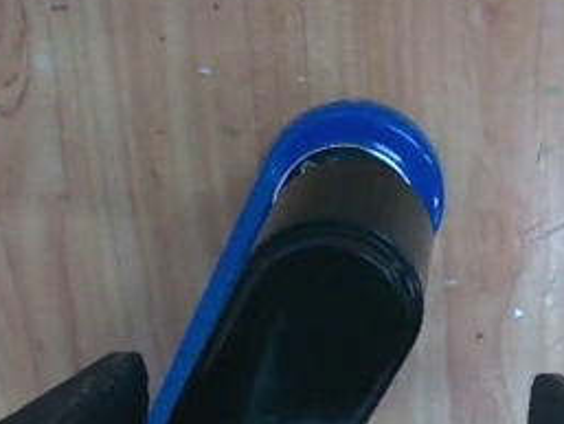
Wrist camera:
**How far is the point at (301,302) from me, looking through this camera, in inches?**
I'd say 4.7in.

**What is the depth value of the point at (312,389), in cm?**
It's about 12.5cm away.

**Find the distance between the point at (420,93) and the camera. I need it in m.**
Depth: 0.170m.

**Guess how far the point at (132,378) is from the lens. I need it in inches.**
Roughly 5.2in from the viewpoint.

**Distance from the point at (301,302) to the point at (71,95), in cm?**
About 8.1cm, straight-line.

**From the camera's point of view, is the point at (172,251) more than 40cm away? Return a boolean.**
false

